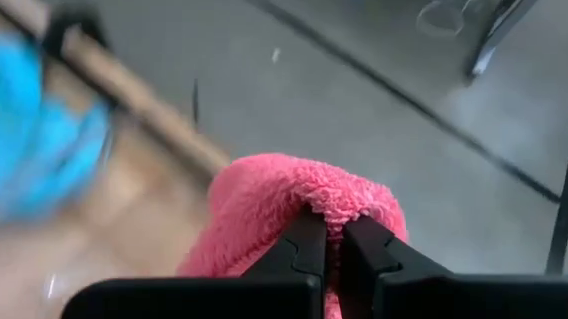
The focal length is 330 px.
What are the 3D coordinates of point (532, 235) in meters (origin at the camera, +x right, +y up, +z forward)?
(1.125, -0.345, 1.409)

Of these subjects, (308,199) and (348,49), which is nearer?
(308,199)

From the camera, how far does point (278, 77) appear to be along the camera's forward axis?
162.2cm

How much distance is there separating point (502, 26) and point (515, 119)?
2.133 feet

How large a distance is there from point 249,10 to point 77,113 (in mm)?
1716

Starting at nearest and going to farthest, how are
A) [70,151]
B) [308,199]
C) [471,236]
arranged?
[308,199] → [70,151] → [471,236]

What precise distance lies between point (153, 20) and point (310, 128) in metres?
0.990

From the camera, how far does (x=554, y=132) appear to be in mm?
1788

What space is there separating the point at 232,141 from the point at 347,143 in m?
0.520

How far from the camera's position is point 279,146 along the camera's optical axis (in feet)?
4.642

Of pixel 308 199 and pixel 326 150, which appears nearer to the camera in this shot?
pixel 308 199

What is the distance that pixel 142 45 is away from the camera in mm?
1574

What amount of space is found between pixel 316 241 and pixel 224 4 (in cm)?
200.9

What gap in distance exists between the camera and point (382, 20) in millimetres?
2035

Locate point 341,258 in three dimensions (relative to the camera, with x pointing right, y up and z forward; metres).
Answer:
(0.015, -0.025, 0.083)

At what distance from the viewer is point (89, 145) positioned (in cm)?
31.1

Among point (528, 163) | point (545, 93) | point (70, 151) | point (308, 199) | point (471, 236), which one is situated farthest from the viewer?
point (545, 93)

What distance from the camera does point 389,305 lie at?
52mm

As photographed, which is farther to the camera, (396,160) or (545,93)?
(545,93)

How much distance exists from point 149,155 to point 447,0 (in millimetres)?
2647

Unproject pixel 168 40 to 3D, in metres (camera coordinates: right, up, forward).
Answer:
(-0.570, 0.589, 1.621)

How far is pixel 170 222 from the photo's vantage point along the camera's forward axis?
307 millimetres

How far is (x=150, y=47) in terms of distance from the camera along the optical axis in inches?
62.05
